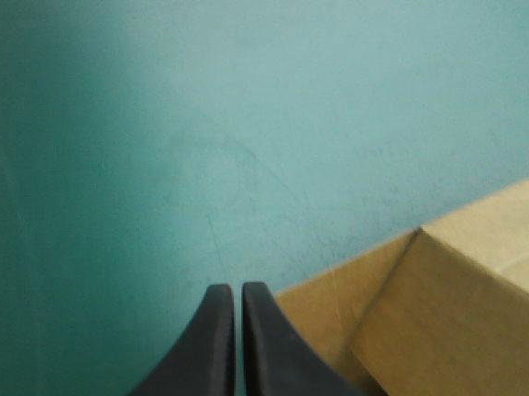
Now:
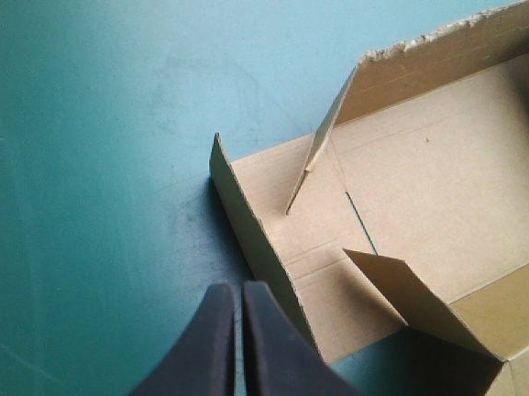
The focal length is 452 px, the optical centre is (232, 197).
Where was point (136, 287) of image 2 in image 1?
[134, 355]
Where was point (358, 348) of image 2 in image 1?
out of view
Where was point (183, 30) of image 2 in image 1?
[187, 111]
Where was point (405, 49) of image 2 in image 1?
moved
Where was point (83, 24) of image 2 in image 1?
[97, 107]
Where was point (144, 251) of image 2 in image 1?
[143, 319]
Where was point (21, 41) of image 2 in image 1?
[41, 124]
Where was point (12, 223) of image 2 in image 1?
[20, 291]
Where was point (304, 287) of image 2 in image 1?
hidden
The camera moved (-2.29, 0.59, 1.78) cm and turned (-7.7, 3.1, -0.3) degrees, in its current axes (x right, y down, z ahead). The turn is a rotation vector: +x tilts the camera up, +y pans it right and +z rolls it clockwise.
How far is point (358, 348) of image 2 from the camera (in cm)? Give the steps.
In image 1: out of view, so can't triangulate
Depth ~ 36.2 cm
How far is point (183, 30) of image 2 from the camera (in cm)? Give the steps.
In image 1: (187, 111)
Lens distortion: small
With the camera's turn undone = (187, 111) rotated by (7.7, -3.1, 0.3) degrees = (161, 45)
Disparity in x = 161 - 183 = -22 px
Pixels from centre = 161 - 232 = -71 px
Depth = (focal length * move right - pixels from centre * move ahead) / disparity = (452 * (-2.29) - (-71) * 1.78) / (-22) = (-1035.08 - (-126.38)) / (-22) = -908.7 / (-22) = 41.3 cm
